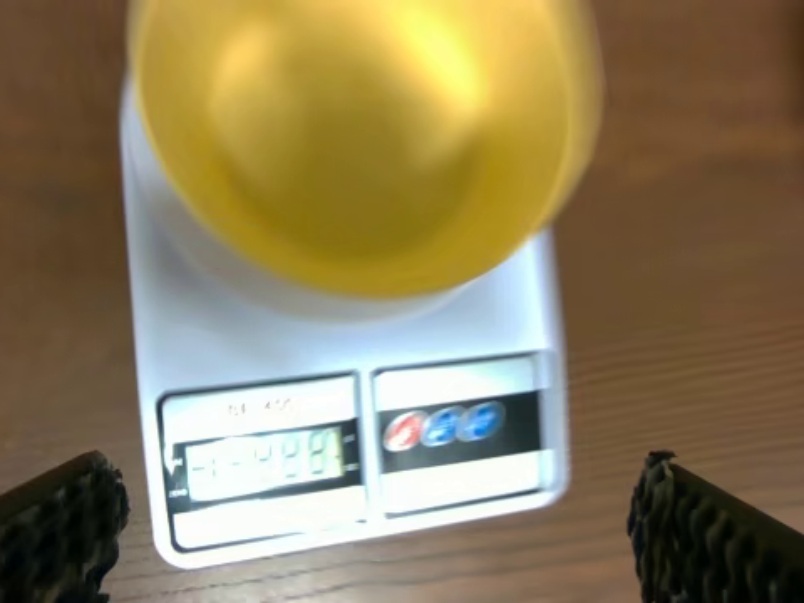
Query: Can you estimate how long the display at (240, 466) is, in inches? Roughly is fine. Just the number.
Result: 2
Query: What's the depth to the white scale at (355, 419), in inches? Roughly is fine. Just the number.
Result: 8
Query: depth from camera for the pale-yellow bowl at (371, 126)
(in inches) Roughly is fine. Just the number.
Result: 7
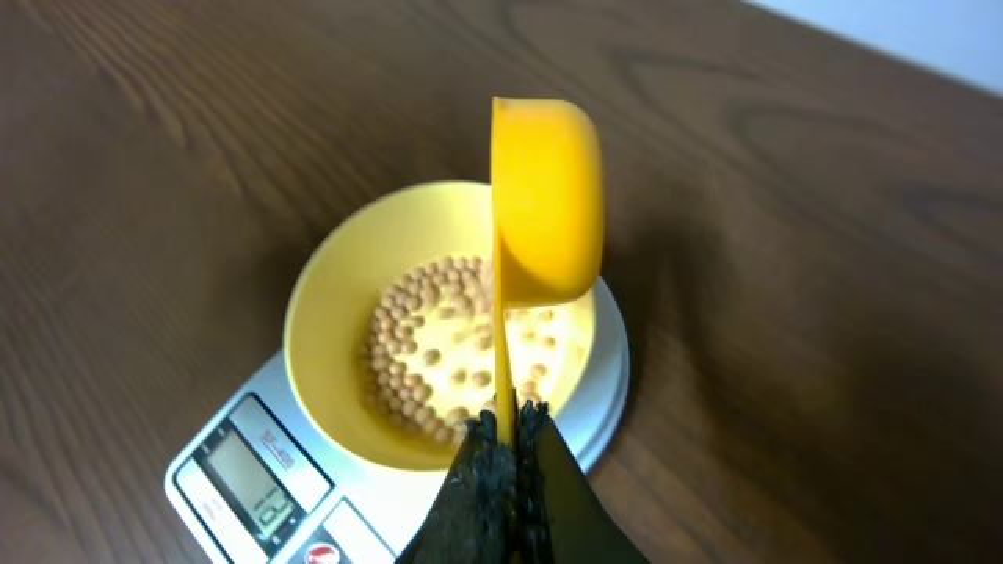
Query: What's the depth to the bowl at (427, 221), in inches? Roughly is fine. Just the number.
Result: 9
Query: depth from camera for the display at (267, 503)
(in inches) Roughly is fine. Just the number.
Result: 9
